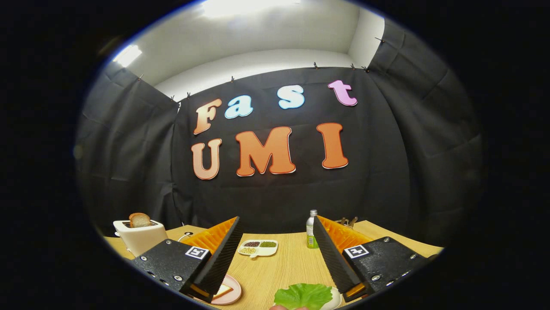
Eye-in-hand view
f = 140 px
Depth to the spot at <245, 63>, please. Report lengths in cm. 122.4
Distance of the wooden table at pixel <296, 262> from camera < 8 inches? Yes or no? no
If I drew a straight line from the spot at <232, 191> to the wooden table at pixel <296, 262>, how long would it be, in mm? 649
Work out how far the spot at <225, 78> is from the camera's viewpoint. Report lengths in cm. 122.7
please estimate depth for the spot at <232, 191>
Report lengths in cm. 86.4
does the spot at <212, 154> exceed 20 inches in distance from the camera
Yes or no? yes
